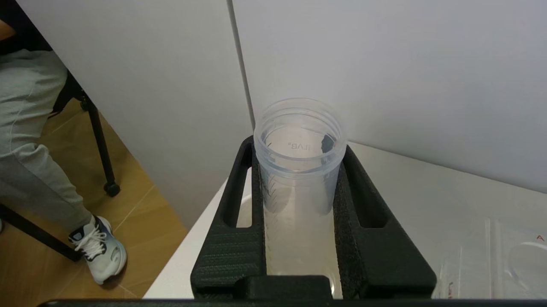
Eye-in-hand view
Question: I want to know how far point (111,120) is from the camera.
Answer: approx. 0.652 meters

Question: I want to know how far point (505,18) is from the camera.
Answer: approx. 0.177 meters

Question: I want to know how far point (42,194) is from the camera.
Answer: approx. 0.852 meters

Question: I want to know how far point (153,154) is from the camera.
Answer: approx. 0.686 meters

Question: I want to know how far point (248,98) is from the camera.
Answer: approx. 0.354 meters

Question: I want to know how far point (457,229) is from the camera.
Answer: approx. 0.229 meters

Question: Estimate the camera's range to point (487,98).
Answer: approx. 0.217 meters

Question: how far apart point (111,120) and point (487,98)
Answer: approx. 0.704 meters

